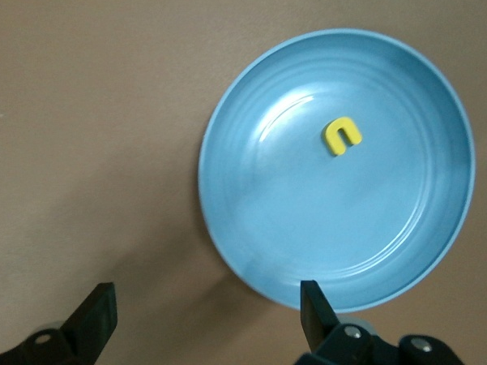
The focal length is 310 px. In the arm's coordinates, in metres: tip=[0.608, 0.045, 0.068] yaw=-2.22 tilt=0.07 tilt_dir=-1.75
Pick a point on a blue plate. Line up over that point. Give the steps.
Blue plate: at (276, 242)
Spot straight below the gripper: (207, 243)
Gap right in the image ≈ 0.051 m
Gap up in the image ≈ 0.000 m
Image right, in the arm's axes = (cos(yaw), sin(yaw)) = (cos(-2.22), sin(-2.22)) = (-0.605, -0.797)
Image up, in the arm's axes = (-sin(yaw), cos(yaw)) = (0.797, -0.605)
Move = gap right × image right + gap up × image up = 0.051 × (-0.605, -0.797) + 0.000 × (0.797, -0.605) = (-0.031, -0.041) m
New position = tip + move = (0.608, 0.045) + (-0.031, -0.041) = (0.577, 0.004) m
Length of the move = √((-0.031)² + (-0.041)²) = 0.051 m
Lined up already (within 0.02 m)? 0.051 ≥ 0.02, so no
